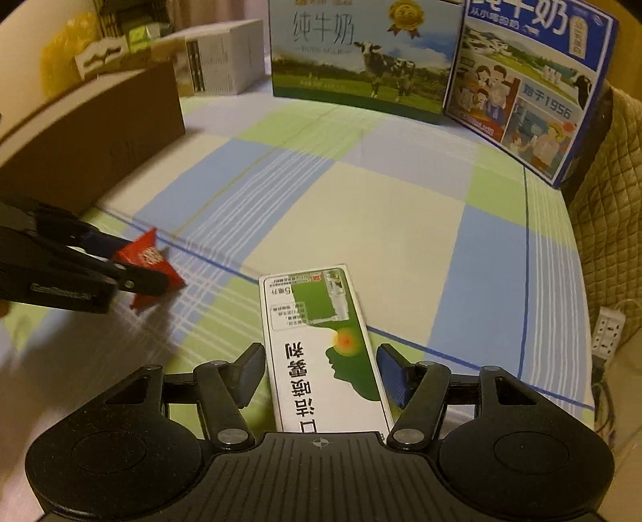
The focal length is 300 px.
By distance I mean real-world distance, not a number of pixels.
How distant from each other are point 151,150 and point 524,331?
0.444 m

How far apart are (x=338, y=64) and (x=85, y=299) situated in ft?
1.391

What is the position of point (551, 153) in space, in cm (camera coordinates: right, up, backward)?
(30.6, 16.5, -28.8)

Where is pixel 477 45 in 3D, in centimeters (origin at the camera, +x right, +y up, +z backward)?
(22.1, 32.8, -28.5)

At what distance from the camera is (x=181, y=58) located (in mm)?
381

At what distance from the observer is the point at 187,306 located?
0.643 feet

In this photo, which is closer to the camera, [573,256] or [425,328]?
[425,328]

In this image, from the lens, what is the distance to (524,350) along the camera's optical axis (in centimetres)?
17.8

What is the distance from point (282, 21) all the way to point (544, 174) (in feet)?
1.412

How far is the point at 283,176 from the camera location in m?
0.286

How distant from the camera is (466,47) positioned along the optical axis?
0.985 ft

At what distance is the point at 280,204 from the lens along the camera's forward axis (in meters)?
0.261

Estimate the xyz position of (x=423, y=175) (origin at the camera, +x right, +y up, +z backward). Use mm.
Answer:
(108, 109, -296)

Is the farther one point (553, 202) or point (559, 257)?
point (553, 202)

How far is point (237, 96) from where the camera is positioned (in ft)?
1.431

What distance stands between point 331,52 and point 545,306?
41.2 centimetres

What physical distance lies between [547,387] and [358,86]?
43.2 centimetres

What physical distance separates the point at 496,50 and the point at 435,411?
1.472 ft

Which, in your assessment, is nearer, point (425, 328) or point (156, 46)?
point (425, 328)

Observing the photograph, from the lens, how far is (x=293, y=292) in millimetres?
150

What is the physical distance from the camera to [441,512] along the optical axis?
3.5 centimetres

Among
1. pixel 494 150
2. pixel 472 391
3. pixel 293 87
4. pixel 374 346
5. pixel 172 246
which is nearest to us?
pixel 472 391

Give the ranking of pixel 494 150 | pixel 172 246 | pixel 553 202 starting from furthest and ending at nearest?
pixel 494 150
pixel 553 202
pixel 172 246
